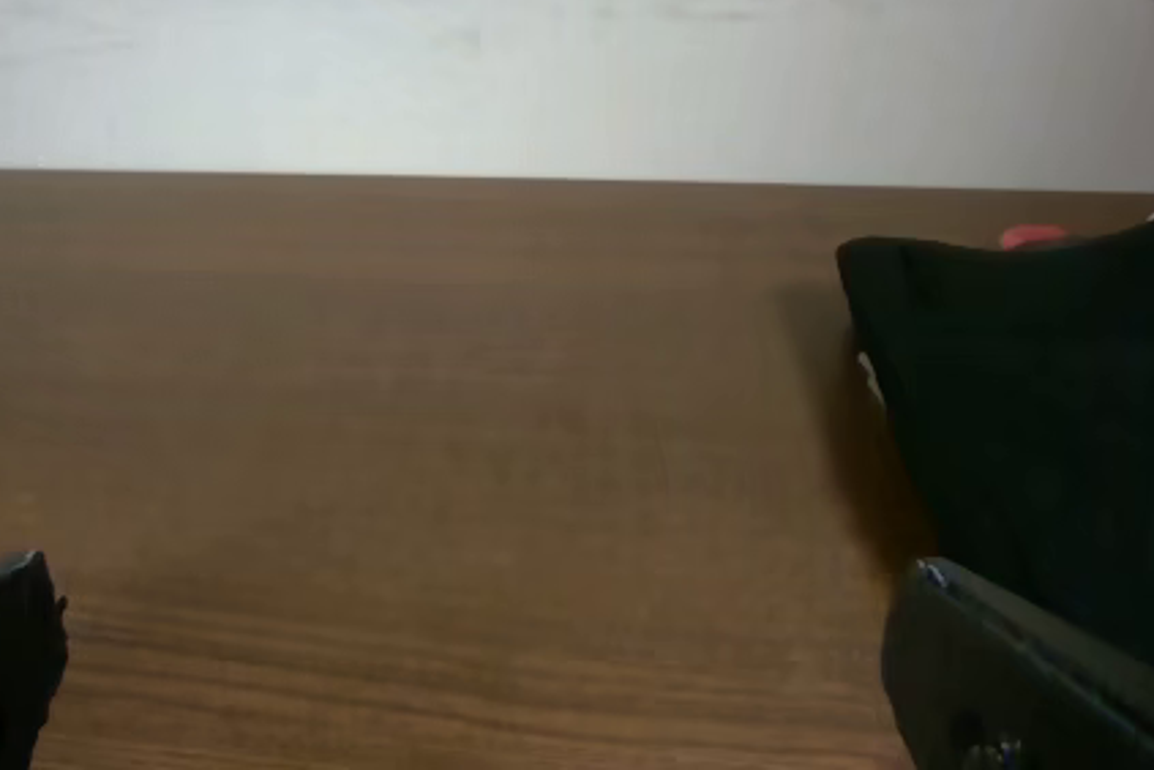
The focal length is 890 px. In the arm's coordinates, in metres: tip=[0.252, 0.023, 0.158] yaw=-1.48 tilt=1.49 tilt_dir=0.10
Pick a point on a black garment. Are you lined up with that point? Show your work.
Black garment: at (1114, 372)
Going straight down, the gripper lands: below the image
Error right in the image ≈ 0.263 m
Error up in the image ≈ 0.238 m
Image right, in the arm's axes = (cos(yaw), sin(yaw)) = (cos(-1.48), sin(-1.48)) = (0.091, -0.996)
Image up, in the arm's axes = (-sin(yaw), cos(yaw)) = (0.996, 0.091)
Move = error right * image right + error up * image up = 0.263 * (0.091, -0.996) + 0.238 * (0.996, 0.091) = (0.261, -0.240) m
Target = tip + move = (0.252, 0.023) + (0.261, -0.240) = (0.513, -0.217) m
Distance to move = sqrt(0.261^2 + (-0.240)^2) = 0.355 m
Lined up (within 0.02 m)? 0.355 >= 0.02, so no
